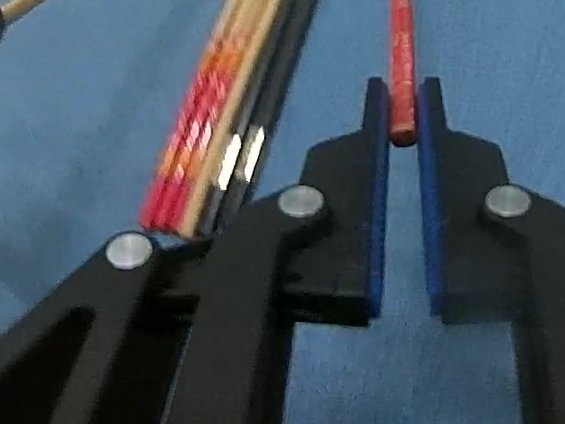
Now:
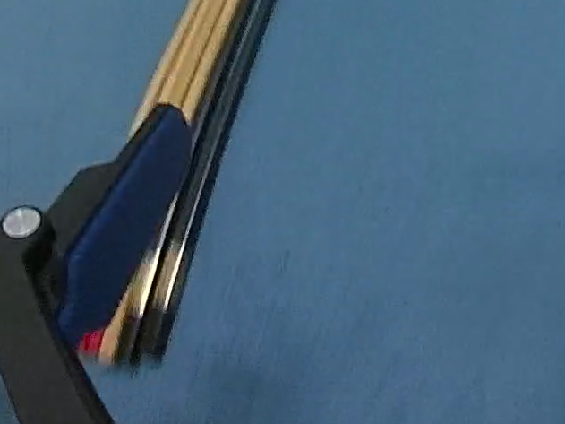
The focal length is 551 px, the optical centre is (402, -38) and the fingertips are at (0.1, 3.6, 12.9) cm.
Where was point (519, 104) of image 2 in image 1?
out of view
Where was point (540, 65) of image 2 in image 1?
out of view
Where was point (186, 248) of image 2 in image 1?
[266, 134]
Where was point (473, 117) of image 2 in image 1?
[529, 23]
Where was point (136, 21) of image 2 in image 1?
out of view
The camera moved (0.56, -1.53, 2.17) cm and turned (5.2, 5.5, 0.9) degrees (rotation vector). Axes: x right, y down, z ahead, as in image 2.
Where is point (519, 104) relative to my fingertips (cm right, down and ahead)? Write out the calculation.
Match in image 1: out of view, so can't triangulate
Depth by eye ≈ 19.7 cm
Right of the camera ≈ 4.4 cm
Down from the camera ≈ 5.3 cm
Offset = (right, down, depth) - fingertips = (4.4, 5.3, 19.7) - (0.1, 3.6, 12.9) = (4.3, 1.7, 6.8) cm
Between the fingers? no
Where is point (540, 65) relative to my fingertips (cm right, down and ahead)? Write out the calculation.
Match in image 1: out of view, so can't triangulate
Depth by eye ≈ 20.9 cm
Right of the camera ≈ 5.4 cm
Down from the camera ≈ 4.1 cm
Offset = (right, down, depth) - fingertips = (5.4, 4.1, 20.9) - (0.1, 3.6, 12.9) = (5.3, 0.5, 8.0) cm
Between the fingers? no
